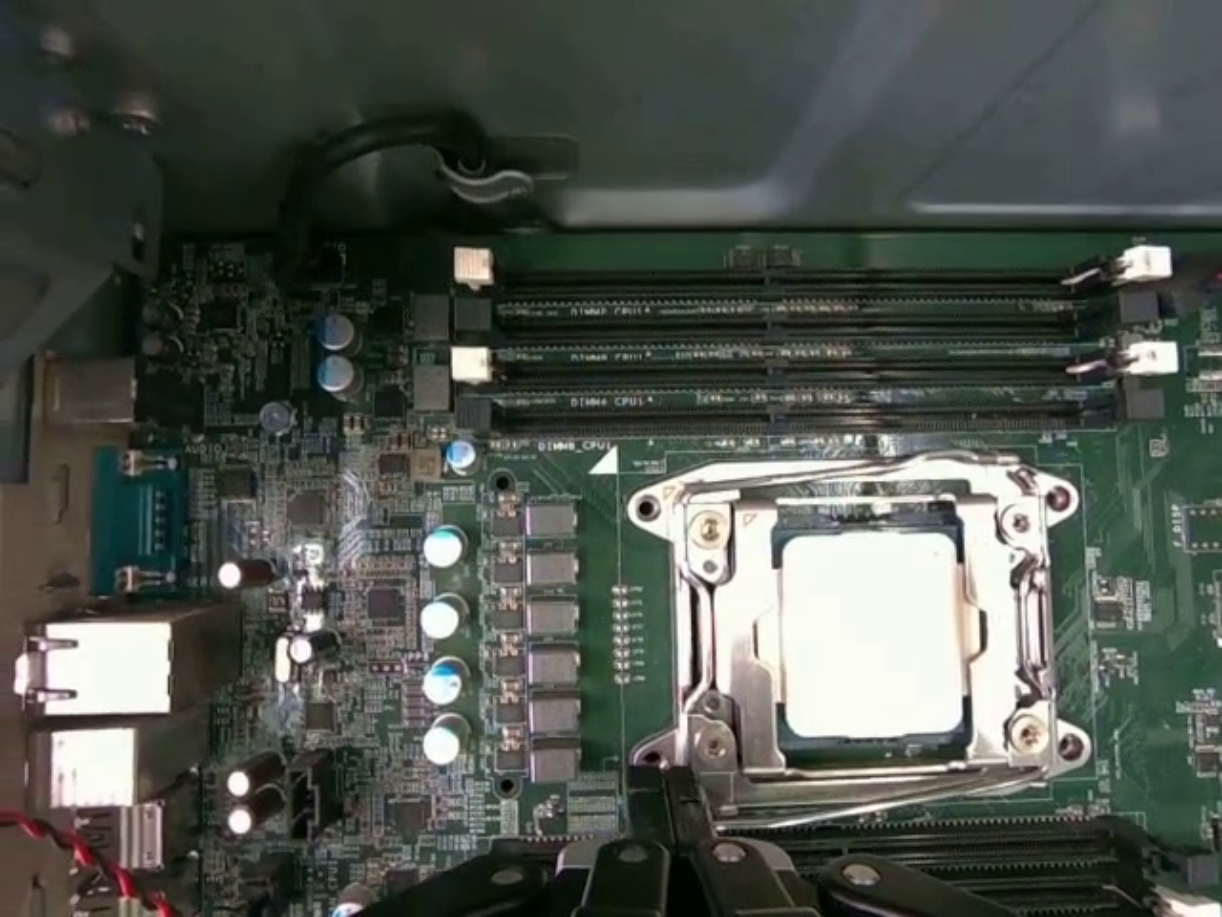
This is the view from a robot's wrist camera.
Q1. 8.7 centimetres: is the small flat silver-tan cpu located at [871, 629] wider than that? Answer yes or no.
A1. no

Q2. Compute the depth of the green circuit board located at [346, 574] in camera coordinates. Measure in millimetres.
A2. The green circuit board located at [346, 574] sits 165 millimetres from the camera.

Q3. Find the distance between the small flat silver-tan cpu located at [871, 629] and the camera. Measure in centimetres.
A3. The z-distance from the camera to the small flat silver-tan cpu located at [871, 629] is 16.0 centimetres.

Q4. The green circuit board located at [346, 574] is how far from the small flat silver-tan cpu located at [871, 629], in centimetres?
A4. The direct distance between the small flat silver-tan cpu located at [871, 629] and the green circuit board located at [346, 574] works out to 11.4 centimetres.

